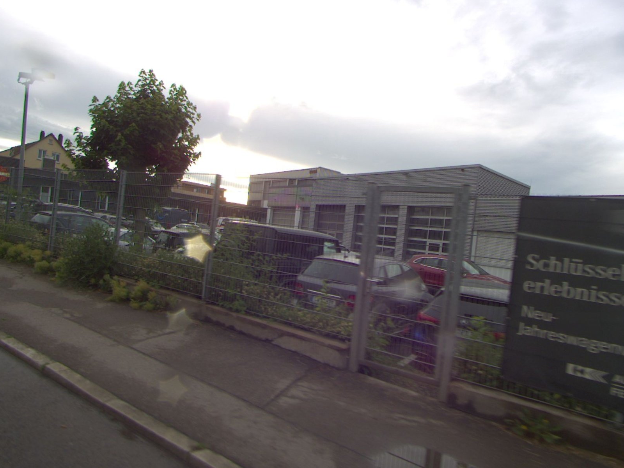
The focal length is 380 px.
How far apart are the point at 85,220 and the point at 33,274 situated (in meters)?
1.43

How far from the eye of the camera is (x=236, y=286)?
5.77 meters

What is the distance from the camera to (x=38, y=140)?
191 ft

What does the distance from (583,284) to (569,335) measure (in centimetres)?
45

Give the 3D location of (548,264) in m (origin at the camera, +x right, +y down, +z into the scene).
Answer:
(2.15, 0.27, 3.46)

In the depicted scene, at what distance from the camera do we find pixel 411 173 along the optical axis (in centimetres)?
2542

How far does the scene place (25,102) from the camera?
11.6 m

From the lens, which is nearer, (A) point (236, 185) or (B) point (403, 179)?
(A) point (236, 185)

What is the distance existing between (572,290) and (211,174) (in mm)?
4832

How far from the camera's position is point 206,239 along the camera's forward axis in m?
5.94

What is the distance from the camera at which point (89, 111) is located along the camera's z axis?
9797 millimetres

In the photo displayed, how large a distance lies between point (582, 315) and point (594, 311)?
9 cm

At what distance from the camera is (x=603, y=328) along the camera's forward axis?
318 centimetres

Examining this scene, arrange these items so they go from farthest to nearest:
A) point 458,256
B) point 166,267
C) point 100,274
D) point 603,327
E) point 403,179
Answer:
point 403,179 > point 100,274 > point 166,267 > point 458,256 > point 603,327

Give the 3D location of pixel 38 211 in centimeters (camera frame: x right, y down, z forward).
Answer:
(-633, -49, 902)

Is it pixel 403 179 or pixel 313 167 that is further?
pixel 313 167

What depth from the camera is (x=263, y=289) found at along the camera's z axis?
5.54m

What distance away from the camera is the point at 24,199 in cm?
962

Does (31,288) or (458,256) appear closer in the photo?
(458,256)

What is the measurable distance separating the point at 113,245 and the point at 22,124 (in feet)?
24.0

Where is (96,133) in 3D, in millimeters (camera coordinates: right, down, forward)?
(-5820, -2601, 10578)

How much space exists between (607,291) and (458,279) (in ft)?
3.95

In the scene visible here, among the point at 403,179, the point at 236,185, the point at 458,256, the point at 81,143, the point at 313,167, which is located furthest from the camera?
the point at 313,167
